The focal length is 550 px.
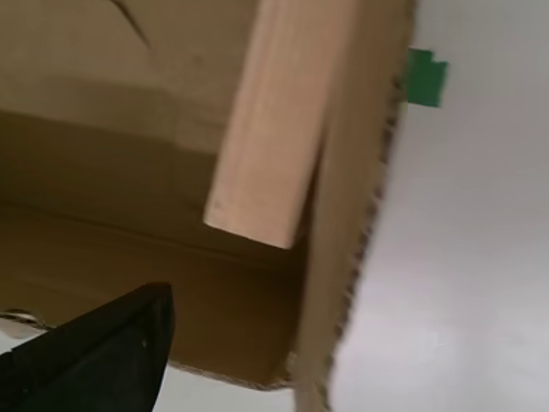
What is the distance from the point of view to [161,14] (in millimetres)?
282

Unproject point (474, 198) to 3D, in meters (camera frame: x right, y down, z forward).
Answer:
(0.101, -0.003, 0.272)

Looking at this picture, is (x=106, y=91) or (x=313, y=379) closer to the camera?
(x=313, y=379)

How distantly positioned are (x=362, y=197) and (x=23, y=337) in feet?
0.562

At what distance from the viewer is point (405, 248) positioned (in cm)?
28.8

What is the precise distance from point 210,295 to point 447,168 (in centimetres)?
13.2

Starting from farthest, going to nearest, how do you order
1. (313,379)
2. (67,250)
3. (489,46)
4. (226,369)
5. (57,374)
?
(67,250) → (489,46) → (226,369) → (313,379) → (57,374)

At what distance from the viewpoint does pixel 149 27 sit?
11.26 inches

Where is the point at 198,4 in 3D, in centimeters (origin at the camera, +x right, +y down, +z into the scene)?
(-3.6, -9.9, 27.6)

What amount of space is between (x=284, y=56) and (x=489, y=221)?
0.140 metres

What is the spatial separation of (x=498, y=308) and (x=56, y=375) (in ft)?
0.852

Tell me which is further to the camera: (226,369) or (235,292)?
(235,292)

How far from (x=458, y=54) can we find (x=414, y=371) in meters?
0.173

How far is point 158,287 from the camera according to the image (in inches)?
4.15

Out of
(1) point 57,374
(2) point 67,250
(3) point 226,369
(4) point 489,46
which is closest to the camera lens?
(1) point 57,374

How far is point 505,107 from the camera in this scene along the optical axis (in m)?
0.256

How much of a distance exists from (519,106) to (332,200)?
157mm

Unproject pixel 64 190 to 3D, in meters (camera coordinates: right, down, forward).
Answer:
(-0.117, -0.009, 0.324)

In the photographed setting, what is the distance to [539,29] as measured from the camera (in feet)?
0.799

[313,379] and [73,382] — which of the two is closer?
[73,382]

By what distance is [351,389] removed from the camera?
0.319m

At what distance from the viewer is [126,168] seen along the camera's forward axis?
31.0cm

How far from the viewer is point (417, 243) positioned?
0.938 ft
